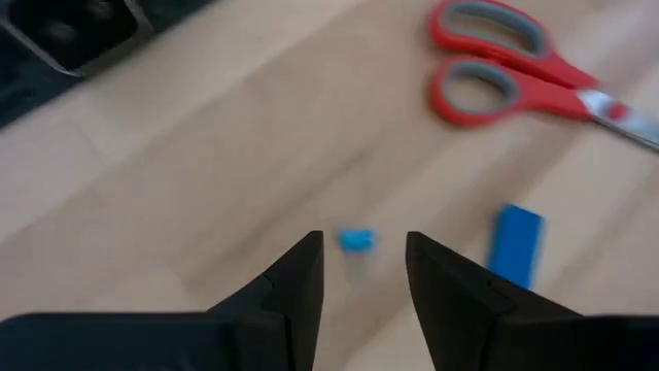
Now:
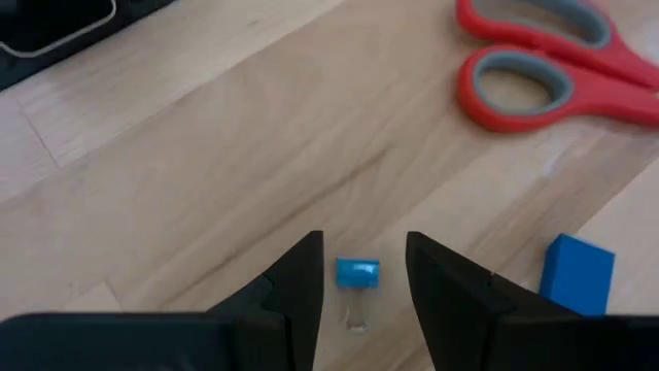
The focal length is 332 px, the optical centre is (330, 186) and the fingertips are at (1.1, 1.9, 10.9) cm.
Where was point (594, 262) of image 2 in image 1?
[530, 224]
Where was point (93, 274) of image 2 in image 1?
[143, 257]
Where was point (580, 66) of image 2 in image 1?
[523, 72]
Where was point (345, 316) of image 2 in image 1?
[349, 274]
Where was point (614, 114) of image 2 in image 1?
[548, 110]
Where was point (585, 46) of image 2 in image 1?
[528, 56]
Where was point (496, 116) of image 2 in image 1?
[460, 116]
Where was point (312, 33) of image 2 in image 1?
[310, 47]
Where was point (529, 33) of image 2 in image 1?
[485, 46]
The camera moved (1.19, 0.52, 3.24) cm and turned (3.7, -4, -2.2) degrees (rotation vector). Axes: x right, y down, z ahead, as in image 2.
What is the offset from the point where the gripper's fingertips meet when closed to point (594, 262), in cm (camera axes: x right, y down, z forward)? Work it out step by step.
Same point in image 1: (530, 224)
Lens distortion: small
Without the rotation = (530, 224) rotated by (-3.7, 4, 2.2) degrees = (563, 257)
Shift in x = 563 - 594 = -31 px
Pixels from centre = 563 - 330 = 233 px
Depth = (focal length × move right - pixels from centre × move ahead) / shift = (332 × 1.19 - 233 × 3.24) / (-31) = (395.08 - 754.92) / (-31) = -359.84 / (-31) = 11.6 cm
Right of the camera = (x - centre x) × depth / focal length = (594 - 330) × 11.6 / 332 = 9.2 cm
Down from the camera = (y - centre y) × depth / focal length = (262 - 186) × 11.6 / 332 = 2.7 cm
From the fingertips = (right, down, depth) - fingertips = (9.2, 2.7, 11.6) - (1.1, 1.9, 10.9) = (8.1, 0.8, 0.7) cm
Between the fingers? no
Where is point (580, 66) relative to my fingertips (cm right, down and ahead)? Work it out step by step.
Same point in image 1: (523, 72)
Lens distortion: small
Without the rotation = (523, 72) rotated by (-3.7, 4, 2.2) degrees = (555, 99)
Shift in y = 99 - 66 = 33 px
Pixels from centre = 99 - 186 = -87 px
Depth = (focal length × move down - pixels from centre × move ahead) / shift = (332 × 0.52 - (-87) × 3.24) / 33 = (172.64 - (-281.88)) / 33 = 454.52 / 33 = 13.8 cm
Right of the camera = (x - centre x) × depth / focal length = (580 - 330) × 13.8 / 332 = 10.4 cm
Down from the camera = (y - centre y) × depth / focal length = (66 - 186) × 13.8 / 332 = -5.0 cm
From the fingertips = (right, down, depth) - fingertips = (10.4, -5.0, 13.8) - (1.1, 1.9, 10.9) = (9.3, -6.9, 2.9) cm
Between the fingers? no
